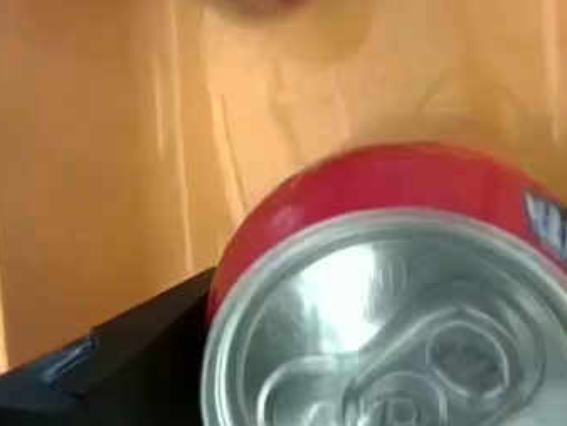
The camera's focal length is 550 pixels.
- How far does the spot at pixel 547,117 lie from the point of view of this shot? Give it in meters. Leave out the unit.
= 0.179
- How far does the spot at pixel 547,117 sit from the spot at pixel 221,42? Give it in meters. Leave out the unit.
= 0.119
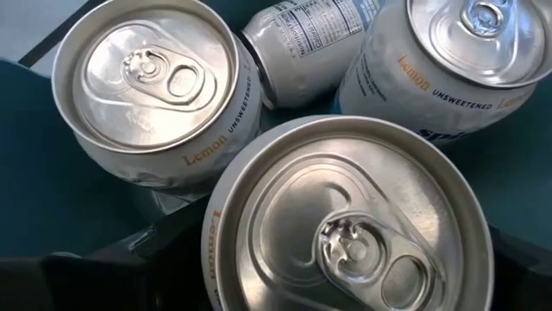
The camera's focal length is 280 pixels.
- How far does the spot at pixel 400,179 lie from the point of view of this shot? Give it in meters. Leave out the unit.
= 0.073
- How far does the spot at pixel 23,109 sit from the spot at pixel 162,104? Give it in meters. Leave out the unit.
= 0.086
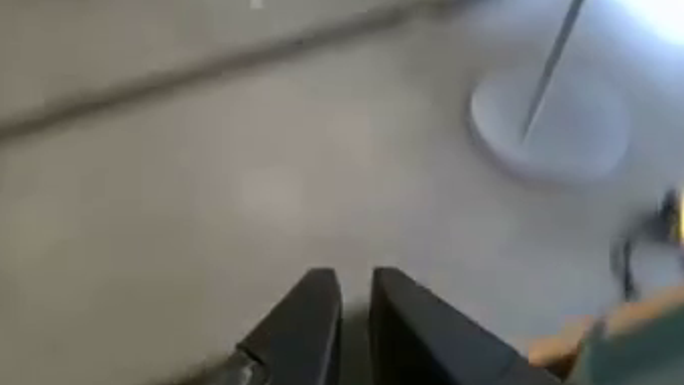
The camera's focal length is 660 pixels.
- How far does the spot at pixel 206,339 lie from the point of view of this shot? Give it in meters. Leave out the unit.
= 1.257
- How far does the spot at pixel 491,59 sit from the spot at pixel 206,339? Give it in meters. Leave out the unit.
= 1.043
